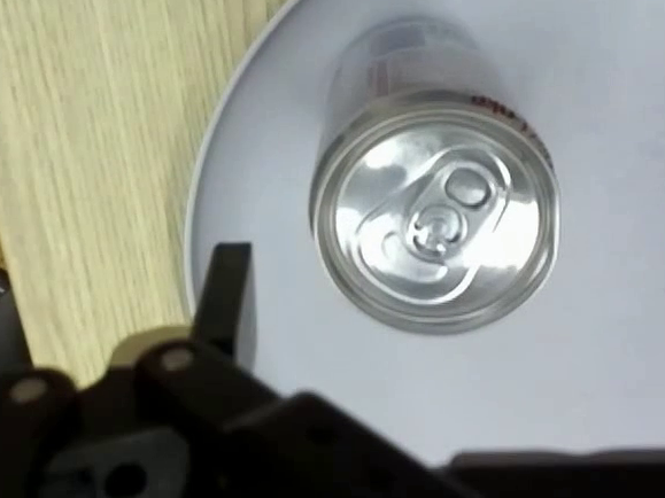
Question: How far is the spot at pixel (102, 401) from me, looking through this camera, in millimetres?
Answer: 114 millimetres.

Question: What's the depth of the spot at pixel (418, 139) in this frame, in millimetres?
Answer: 175 millimetres.

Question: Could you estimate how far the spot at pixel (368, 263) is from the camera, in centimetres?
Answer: 18.7 centimetres.

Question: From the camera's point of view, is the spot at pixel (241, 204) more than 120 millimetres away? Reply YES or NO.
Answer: YES.

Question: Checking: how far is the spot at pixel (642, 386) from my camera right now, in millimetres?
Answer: 325 millimetres.

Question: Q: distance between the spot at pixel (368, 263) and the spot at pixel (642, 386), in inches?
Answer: 7.2 inches.

